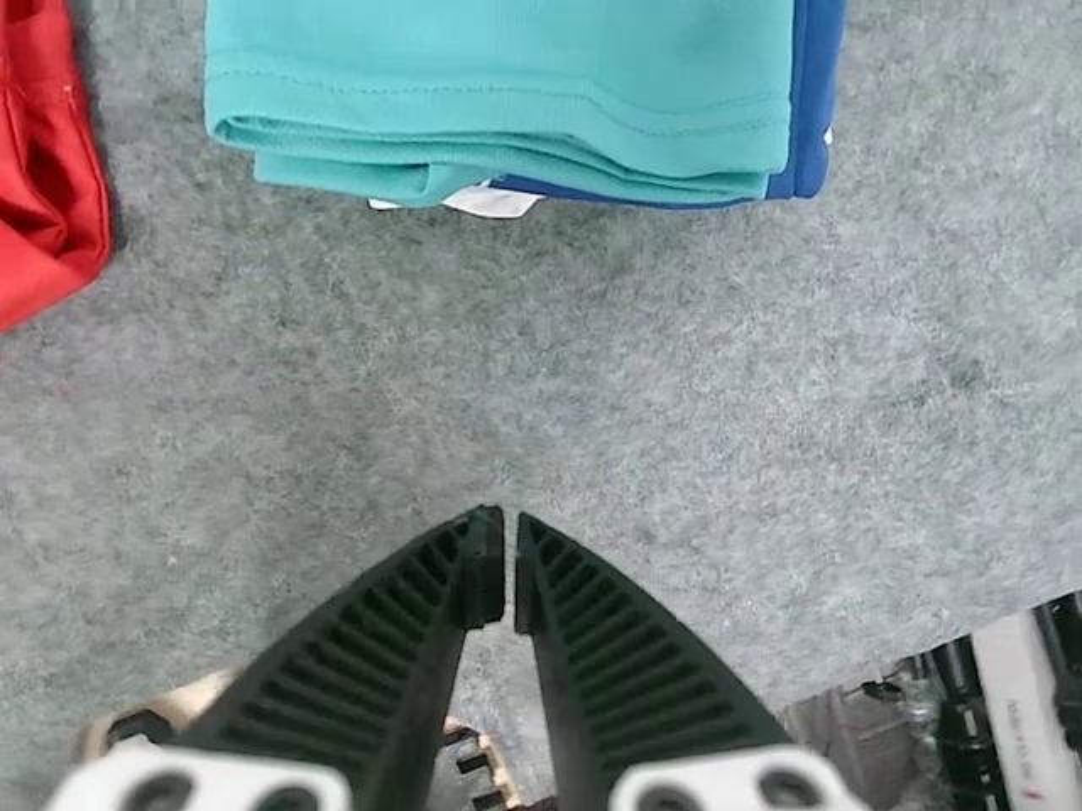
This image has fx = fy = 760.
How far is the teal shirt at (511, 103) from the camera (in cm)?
18.1
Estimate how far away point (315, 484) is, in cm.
25.3
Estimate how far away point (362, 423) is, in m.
0.252
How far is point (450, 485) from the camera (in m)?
0.260
